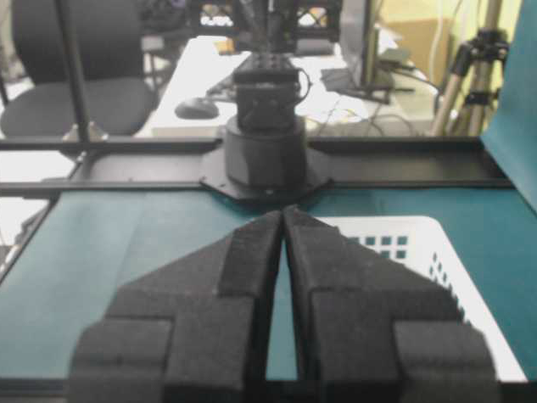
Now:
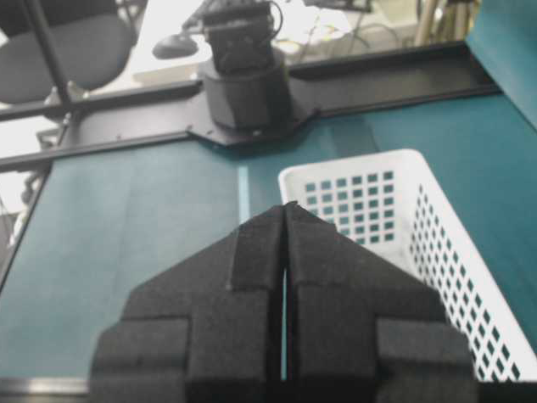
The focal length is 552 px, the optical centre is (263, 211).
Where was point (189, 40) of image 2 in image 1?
[212, 105]
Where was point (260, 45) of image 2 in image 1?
[285, 109]
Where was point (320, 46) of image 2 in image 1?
[337, 126]
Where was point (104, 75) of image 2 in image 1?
[123, 130]
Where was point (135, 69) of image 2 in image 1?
[155, 124]
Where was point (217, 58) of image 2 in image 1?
[240, 116]
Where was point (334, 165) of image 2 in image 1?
[348, 223]
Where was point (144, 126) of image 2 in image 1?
[158, 173]
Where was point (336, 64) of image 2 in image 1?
[353, 141]
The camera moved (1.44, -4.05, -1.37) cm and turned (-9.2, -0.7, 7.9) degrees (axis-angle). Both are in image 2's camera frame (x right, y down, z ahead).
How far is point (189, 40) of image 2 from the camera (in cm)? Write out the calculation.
In image 1: (212, 105)
Lens distortion: small
With the camera's turn undone = (212, 105) rotated by (9.2, 0.7, -7.9) degrees = (196, 18)
Disparity in y = 18 − 40 = -22 px
Pixels from centre = 18 − 211 = -193 px
Depth = (focal length × move down − pixels from centre × move ahead) / disparity = (552 × (-4.05) − (-193) × (-1.37)) / (-22) = (-2235.6 − 264.41) / (-22) = -2500.01 / (-22) = 113.6 cm
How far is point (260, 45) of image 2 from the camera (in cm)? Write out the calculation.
In image 1: (285, 109)
Lens distortion: small
With the camera's turn undone = (285, 109) rotated by (9.2, 0.7, -7.9) degrees = (272, 11)
Disparity in y = 11 − 45 = -34 px
Pixels from centre = 11 − 211 = -200 px
Depth = (focal length × move down − pixels from centre × move ahead) / disparity = (552 × (-4.05) − (-200) × (-1.37)) / (-34) = (-2235.6 − 274) / (-34) = -2509.6 / (-34) = 73.8 cm
